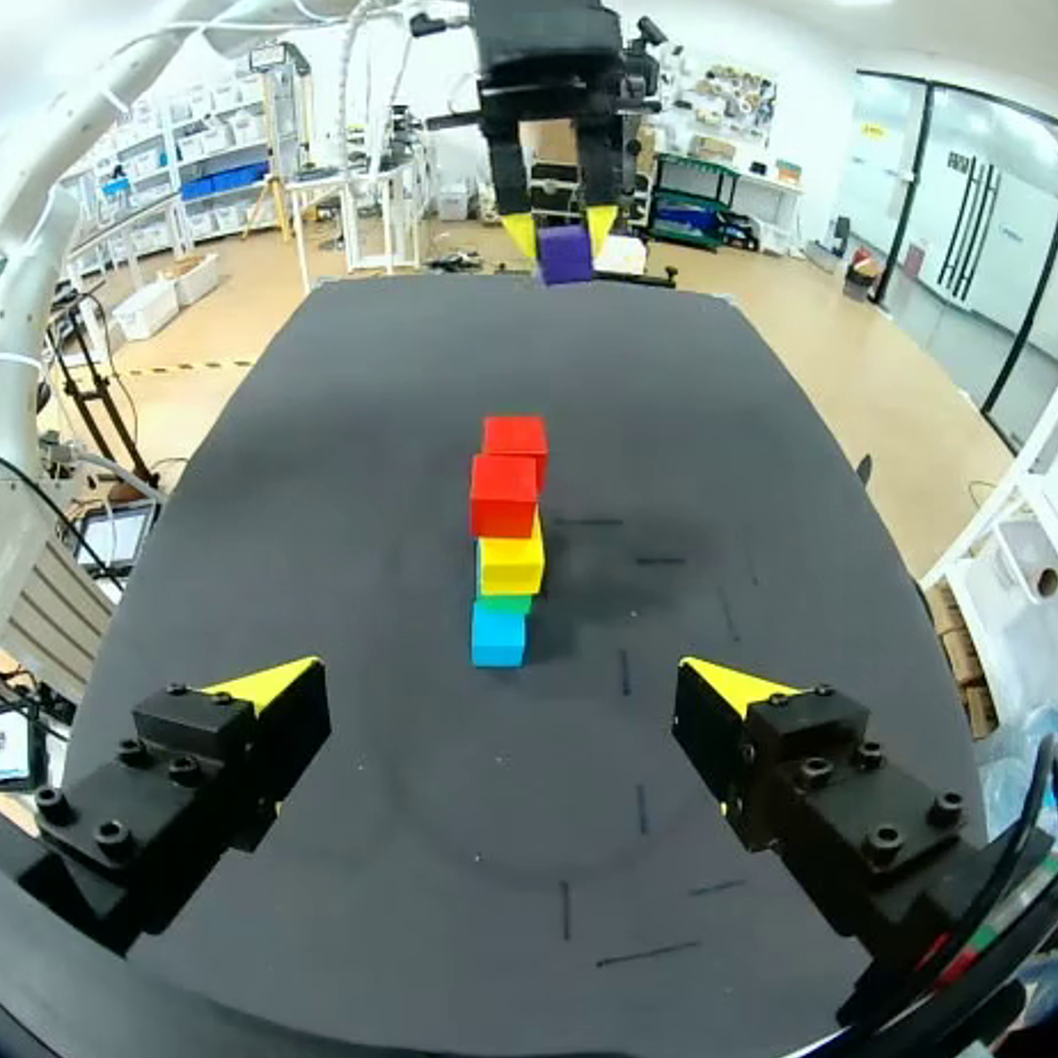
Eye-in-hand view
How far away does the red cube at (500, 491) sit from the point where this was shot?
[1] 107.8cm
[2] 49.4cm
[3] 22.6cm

3

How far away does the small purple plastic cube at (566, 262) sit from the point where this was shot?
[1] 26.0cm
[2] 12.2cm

1

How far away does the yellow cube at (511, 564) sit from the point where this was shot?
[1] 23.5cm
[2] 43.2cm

1

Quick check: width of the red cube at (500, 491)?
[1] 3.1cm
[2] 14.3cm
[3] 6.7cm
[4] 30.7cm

1

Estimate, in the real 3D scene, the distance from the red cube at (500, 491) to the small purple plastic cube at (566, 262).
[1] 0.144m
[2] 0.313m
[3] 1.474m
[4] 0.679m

1

